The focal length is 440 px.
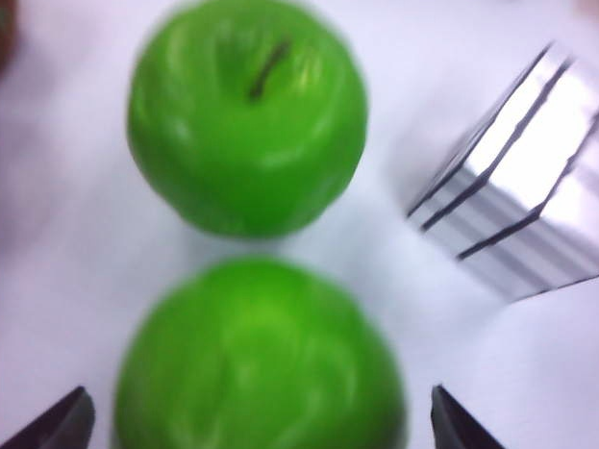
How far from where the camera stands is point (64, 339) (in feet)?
0.546

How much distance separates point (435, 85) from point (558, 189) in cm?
9.4

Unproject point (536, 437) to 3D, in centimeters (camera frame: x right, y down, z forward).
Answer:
(9.2, 8.3, 17.1)

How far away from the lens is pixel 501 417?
0.172 m

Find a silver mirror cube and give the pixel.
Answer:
[522, 194]

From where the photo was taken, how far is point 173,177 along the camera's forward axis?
0.127m

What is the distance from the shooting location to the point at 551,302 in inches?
7.34

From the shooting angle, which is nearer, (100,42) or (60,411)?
(60,411)

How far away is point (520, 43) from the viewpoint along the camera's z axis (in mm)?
221

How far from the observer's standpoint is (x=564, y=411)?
0.175 meters

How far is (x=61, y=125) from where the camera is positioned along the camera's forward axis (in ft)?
0.619

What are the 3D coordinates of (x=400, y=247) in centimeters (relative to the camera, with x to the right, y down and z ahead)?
(4.3, 1.0, 18.7)

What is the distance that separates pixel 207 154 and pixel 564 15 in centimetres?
21.7

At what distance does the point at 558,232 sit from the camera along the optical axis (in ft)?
0.442

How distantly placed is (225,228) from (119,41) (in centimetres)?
11.9

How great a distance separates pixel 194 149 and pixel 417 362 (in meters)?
0.120

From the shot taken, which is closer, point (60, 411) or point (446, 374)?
point (60, 411)
